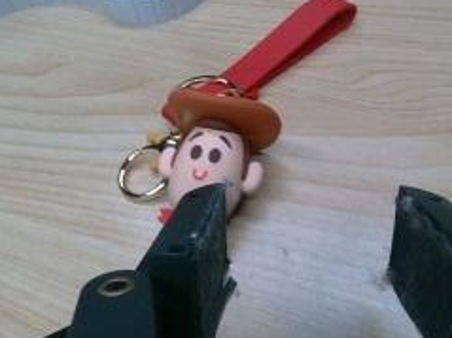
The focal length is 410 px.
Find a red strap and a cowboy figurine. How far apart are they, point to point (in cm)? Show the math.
Red strap: pixel (320, 19), depth ≈ 18.7 cm
Cowboy figurine: pixel (229, 125), depth ≈ 14.0 cm
Offset in the image plane ≈ 6.8 cm
Depth offset = 18.7 − 14.0 = 4.7 cm
Straight-line distance = √(offset in the image plane² + depth offset²) = √(6.8² + 4.7²) = 8.3 cm
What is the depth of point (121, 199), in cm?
15.6
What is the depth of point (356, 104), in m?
0.17
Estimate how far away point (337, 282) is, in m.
0.13
